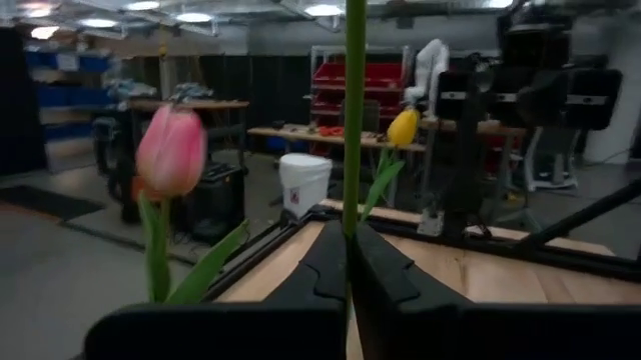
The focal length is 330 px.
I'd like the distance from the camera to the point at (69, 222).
275cm

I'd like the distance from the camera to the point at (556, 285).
62cm

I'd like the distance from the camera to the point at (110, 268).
211cm

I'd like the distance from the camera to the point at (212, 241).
247cm

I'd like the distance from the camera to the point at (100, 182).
380cm

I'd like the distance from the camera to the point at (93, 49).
468cm

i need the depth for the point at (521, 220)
290cm

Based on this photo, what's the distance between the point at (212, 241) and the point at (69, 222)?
136cm

